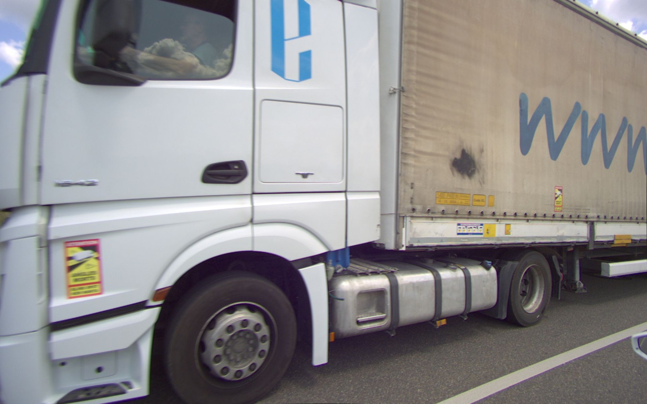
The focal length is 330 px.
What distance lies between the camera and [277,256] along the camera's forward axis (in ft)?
7.98

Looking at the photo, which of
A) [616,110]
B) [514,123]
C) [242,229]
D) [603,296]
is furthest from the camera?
[603,296]

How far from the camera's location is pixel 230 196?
2318 mm

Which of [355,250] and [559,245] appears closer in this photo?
[355,250]

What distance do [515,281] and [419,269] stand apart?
1.20 m

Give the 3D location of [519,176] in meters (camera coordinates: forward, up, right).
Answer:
(3.97, 0.32, 2.32)

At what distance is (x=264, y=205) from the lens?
7.97 feet

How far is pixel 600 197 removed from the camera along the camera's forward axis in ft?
15.7

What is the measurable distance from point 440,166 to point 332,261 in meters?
1.62

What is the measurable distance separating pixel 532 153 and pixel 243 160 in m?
3.60

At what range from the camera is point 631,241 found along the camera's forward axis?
5240 millimetres

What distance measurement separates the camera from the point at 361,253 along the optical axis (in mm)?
2817

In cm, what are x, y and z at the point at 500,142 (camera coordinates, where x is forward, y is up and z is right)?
(382, 68, 201)

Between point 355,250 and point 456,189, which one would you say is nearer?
point 355,250

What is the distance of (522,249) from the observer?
3979 mm

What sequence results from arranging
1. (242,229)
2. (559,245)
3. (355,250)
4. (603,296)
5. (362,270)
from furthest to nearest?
(603,296)
(559,245)
(362,270)
(355,250)
(242,229)

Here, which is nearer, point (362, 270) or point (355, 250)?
point (355, 250)

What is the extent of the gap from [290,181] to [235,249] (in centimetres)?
63

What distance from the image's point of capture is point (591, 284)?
17.9 feet

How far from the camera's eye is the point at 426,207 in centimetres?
322

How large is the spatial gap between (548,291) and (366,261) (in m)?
3.05

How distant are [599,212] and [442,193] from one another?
3050 mm

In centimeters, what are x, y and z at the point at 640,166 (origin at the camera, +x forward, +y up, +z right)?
(538, 59, 510)
